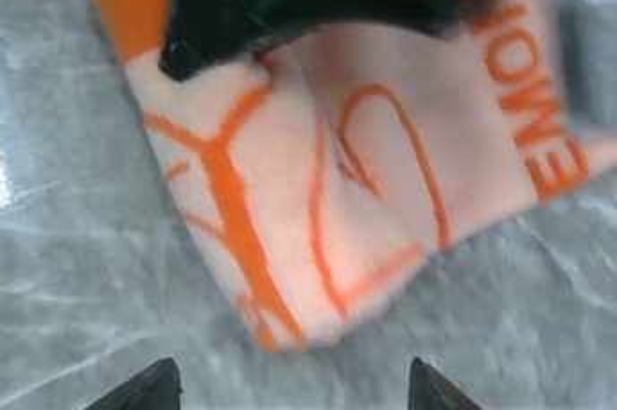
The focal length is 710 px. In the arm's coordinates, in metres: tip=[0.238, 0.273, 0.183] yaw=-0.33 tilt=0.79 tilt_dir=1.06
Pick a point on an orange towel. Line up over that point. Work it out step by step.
Orange towel: pixel (327, 162)
Where the gripper would land: (249, 310)
Gap right in the picture ≈ 0.031 m
Gap up in the picture ≈ 0.056 m
Picture right, in the arm's axes = (cos(yaw), sin(yaw)) = (cos(-0.33), sin(-0.33)) = (0.946, -0.324)
Picture up, in the arm's axes = (-sin(yaw), cos(yaw)) = (0.324, 0.946)
Move = gap right × picture right + gap up × picture up = 0.031 × (0.946, -0.324) + 0.056 × (0.324, 0.946) = (0.047, 0.043) m
Target = tip + move = (0.238, 0.273) + (0.047, 0.043) = (0.285, 0.316) m
Length of the move = √(0.047² + 0.043²) = 0.064 m
Lined up before the move (within 0.02 m)? 0.064 ≥ 0.02, so no
